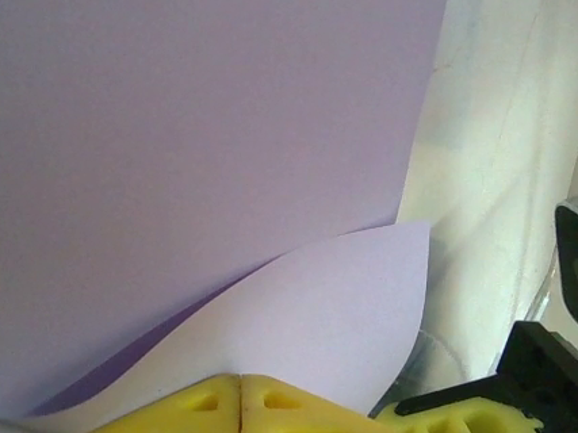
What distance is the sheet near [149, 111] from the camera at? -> around 6.3 centimetres
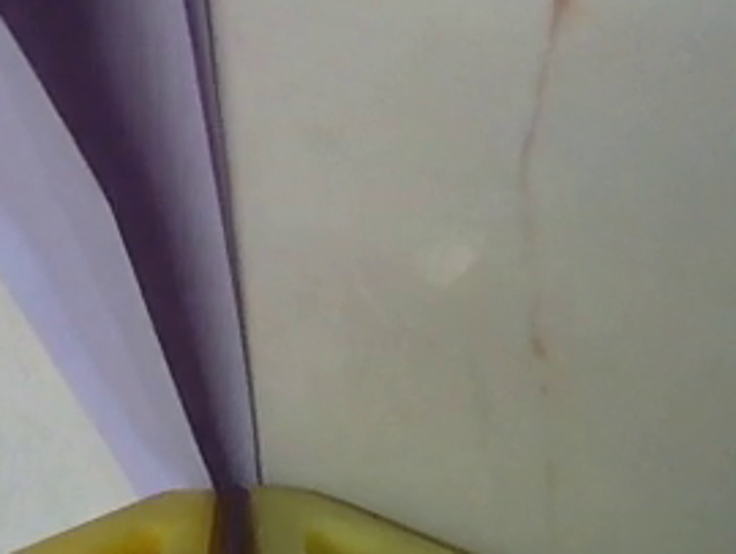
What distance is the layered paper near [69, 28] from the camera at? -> around 9.1 centimetres
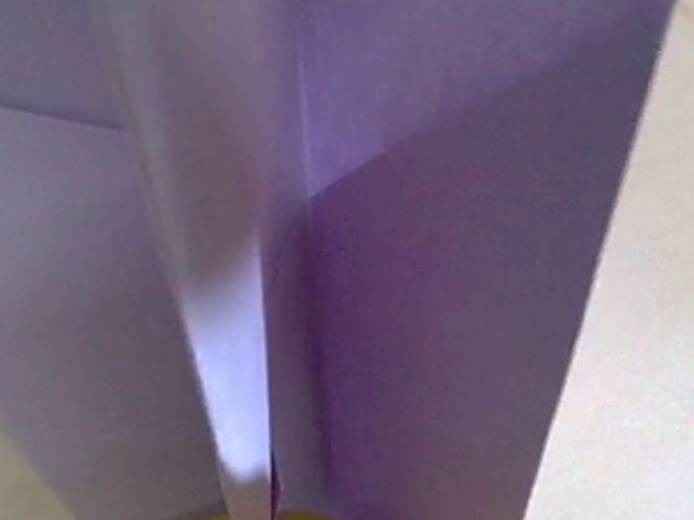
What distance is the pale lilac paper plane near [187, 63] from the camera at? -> around 8.9 centimetres
